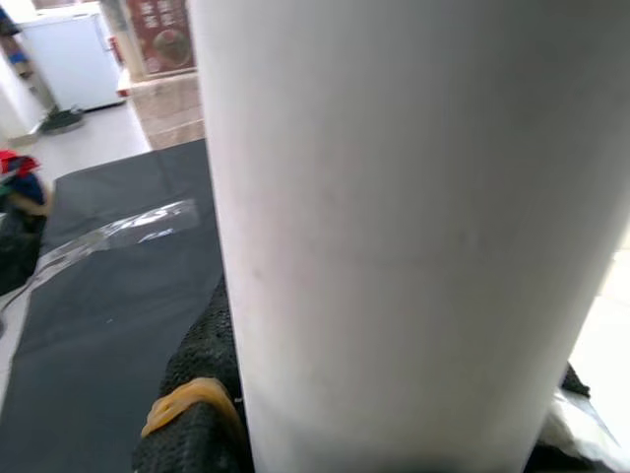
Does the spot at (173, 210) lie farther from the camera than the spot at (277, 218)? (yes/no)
Yes.
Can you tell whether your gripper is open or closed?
No, it isn't clear from this view.
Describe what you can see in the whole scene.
A large, smooth white or pale grey column fills much of the view, with black mesh-like material and a yellowish-orange band near its base. To the left is a dark grey surface with a clear, shiny strip across it. Behind that is an indoor floor, with a white box-shaped object and a brownish-red poster with pale writing in the background.
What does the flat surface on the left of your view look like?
It is a dark grey, smooth surface with a strip of shiny clear tape or plastic across it.
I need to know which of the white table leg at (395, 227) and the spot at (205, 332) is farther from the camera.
The spot at (205, 332).
